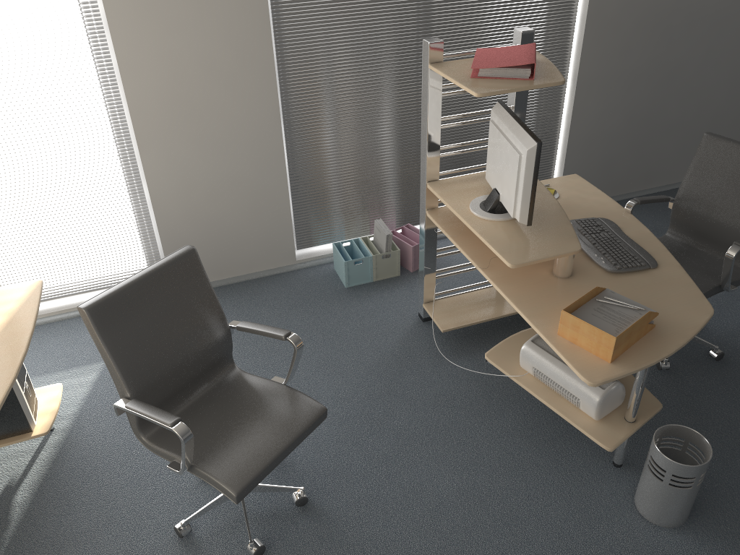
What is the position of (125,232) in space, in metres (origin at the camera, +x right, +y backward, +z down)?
(-1.44, -3.78, -0.27)

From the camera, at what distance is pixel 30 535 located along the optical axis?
8.57ft

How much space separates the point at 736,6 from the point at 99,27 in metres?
4.07

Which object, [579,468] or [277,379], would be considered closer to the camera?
[277,379]

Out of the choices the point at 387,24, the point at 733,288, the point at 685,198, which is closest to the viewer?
the point at 733,288

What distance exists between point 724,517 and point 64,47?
3679 millimetres

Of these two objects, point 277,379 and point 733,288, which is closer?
point 277,379

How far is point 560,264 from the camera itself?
2.72 m

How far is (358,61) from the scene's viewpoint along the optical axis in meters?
3.73

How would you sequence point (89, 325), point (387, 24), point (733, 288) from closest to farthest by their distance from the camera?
point (89, 325), point (733, 288), point (387, 24)

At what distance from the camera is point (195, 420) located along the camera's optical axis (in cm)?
243

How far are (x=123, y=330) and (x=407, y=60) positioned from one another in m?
2.44

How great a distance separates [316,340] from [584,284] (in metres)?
1.54

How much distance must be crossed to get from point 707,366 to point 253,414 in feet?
7.80

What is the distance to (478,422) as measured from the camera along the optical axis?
3.05m

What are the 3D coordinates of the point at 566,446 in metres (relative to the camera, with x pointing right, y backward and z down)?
(0.90, -2.91, 0.77)

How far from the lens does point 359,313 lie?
150 inches

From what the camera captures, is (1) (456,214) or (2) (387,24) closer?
(1) (456,214)

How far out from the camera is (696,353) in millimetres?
3415

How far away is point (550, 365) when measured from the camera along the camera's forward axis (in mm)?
2757

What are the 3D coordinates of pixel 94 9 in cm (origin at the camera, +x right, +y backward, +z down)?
(-135, -314, -131)

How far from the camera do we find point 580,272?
9.13 ft

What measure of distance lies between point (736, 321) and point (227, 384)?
286cm
